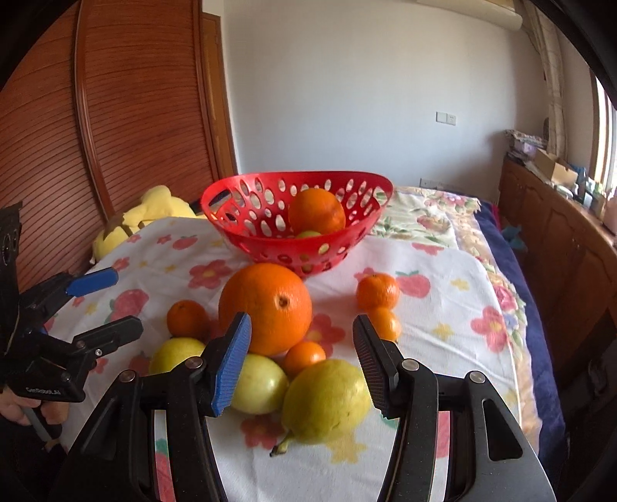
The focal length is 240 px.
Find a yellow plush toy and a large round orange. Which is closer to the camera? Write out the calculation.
Yellow plush toy: pixel (157, 204), depth ≈ 65.2 cm
Large round orange: pixel (268, 292), depth ≈ 16.1 cm
Compare the depths: 16.1 < 65.2
Closer to the camera: large round orange
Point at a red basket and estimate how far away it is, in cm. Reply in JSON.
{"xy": [245, 206], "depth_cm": 35.9}
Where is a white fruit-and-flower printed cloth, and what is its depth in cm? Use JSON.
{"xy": [448, 309], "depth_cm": 23.3}
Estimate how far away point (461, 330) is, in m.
0.207
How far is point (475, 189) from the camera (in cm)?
158.7
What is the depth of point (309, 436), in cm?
11.9
